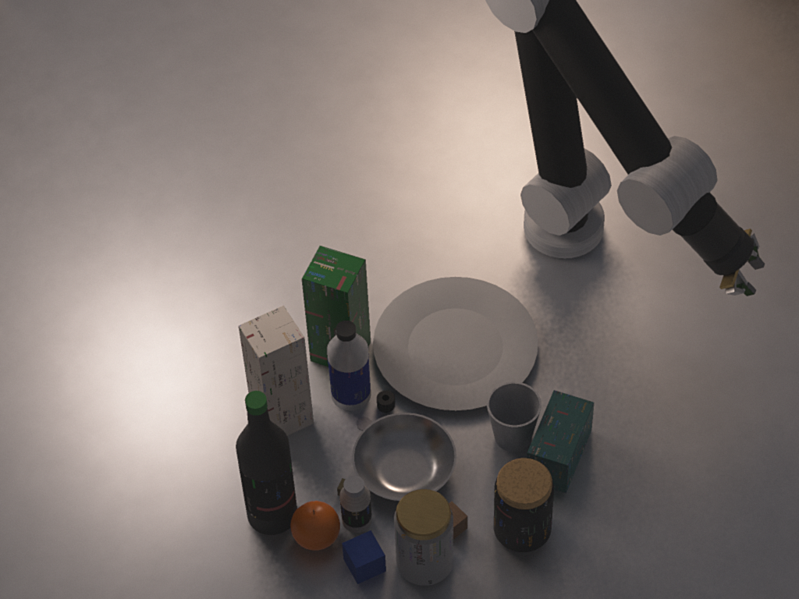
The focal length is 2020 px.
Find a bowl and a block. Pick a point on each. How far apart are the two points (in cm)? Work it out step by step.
Bowl: pixel (403, 455), depth ≈ 305.9 cm
Block: pixel (363, 557), depth ≈ 290.6 cm
Gap in the image plane ≈ 14.6 cm
Depth gap = 305.9 - 290.6 = 15.3 cm
Straight-line distance = √(gap in the image plane² + depth gap²) = √(14.6² + 15.3²) = 21.1 cm
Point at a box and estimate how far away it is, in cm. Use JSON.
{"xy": [278, 367], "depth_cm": 294.6}
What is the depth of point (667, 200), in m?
2.877
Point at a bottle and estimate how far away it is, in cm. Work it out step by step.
Position in the image: (265, 469)
Edges: (238, 467), (290, 458)
Size in pixels = √((290 - 238)² + (467 - 458)²) = 53 px
Actual size ≈ 7.4 cm
Distance = focal length · actual size / size in pixels = 2020 · 7.4 / 53 = 282.0 cm
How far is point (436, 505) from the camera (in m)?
2.844
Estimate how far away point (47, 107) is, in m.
3.518
